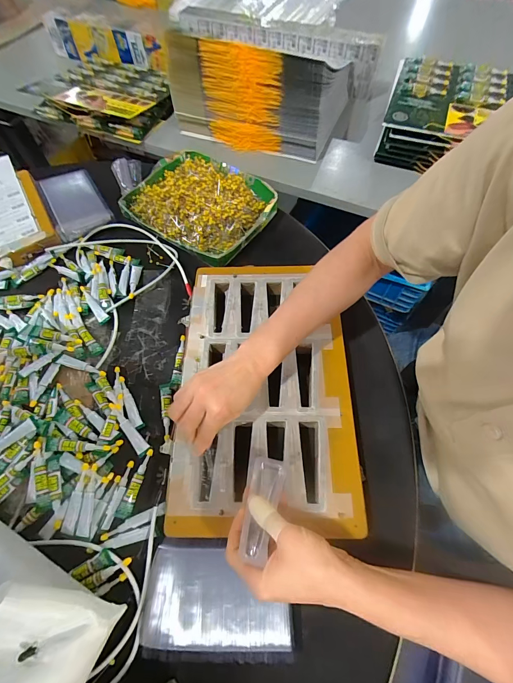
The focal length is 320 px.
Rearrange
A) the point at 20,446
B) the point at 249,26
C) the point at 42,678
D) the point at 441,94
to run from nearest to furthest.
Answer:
the point at 42,678 < the point at 20,446 < the point at 441,94 < the point at 249,26

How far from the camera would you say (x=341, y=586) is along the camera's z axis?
0.27 m

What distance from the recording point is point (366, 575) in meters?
0.27

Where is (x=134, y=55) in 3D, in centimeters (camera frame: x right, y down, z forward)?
(-33.0, -77.0, 86.6)

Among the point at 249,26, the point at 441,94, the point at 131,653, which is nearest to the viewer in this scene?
the point at 131,653

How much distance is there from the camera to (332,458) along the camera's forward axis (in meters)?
0.39

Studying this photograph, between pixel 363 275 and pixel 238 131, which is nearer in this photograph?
pixel 363 275

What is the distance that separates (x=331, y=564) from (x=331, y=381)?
213 millimetres

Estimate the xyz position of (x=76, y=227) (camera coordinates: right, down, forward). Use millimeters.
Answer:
(-347, -219, 619)

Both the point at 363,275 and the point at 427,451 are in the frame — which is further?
the point at 427,451

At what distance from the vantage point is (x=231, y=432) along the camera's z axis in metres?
0.41

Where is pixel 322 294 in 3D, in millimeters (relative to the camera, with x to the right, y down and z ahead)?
(77, -55, 375)

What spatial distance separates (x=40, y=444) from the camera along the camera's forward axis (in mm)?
420

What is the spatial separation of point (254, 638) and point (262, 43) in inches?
46.00

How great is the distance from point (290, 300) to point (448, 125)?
0.56 m

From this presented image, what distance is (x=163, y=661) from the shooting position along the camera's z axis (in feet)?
1.05

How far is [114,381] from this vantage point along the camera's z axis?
0.47 metres

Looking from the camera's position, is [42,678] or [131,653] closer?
[42,678]

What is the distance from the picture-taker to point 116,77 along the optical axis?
81.7cm

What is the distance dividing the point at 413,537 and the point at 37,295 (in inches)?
26.30

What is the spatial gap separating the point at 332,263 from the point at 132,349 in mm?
330

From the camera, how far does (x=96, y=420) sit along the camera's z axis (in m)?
0.45

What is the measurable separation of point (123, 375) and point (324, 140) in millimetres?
647
